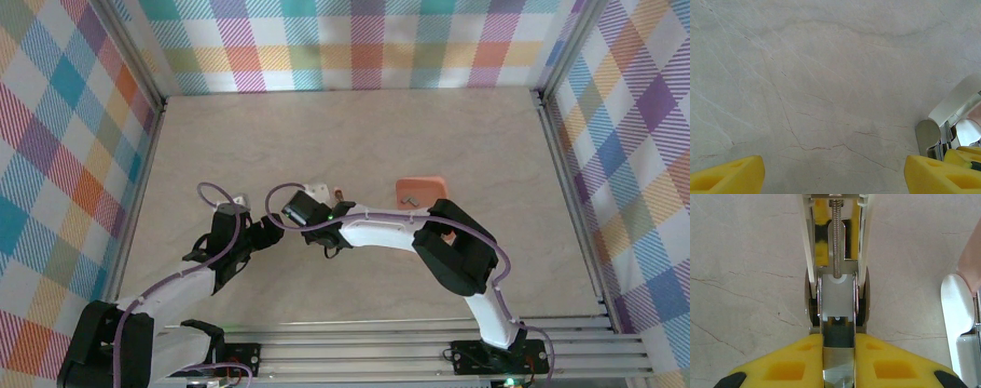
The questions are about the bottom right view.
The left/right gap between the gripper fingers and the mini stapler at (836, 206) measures 1 mm left.
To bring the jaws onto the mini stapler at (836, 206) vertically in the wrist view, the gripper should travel 55 mm up.
